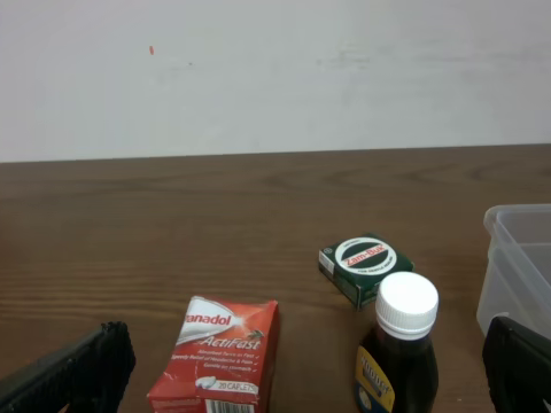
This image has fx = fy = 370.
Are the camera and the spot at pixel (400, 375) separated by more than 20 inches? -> no
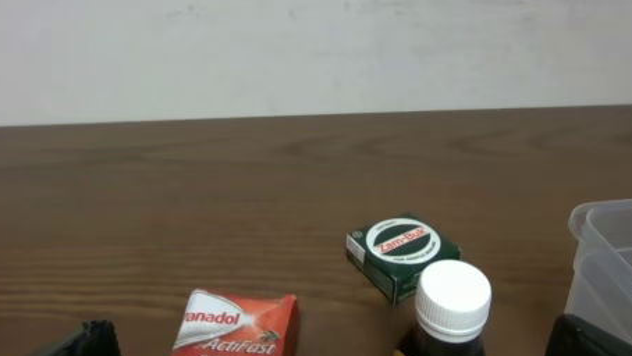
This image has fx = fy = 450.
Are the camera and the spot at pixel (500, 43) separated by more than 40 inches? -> no
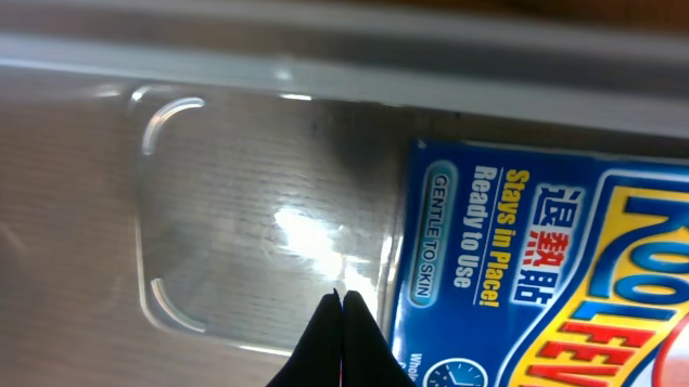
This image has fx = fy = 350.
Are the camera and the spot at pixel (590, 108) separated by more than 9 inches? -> no
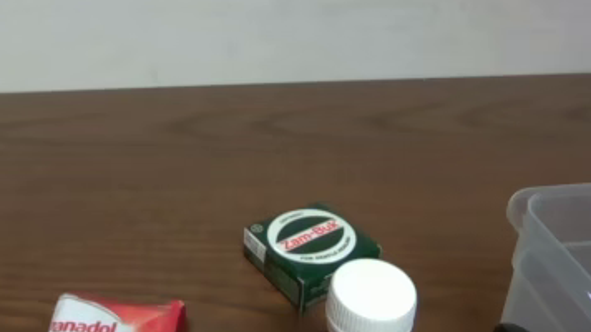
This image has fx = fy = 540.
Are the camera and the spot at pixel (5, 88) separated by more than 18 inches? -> yes
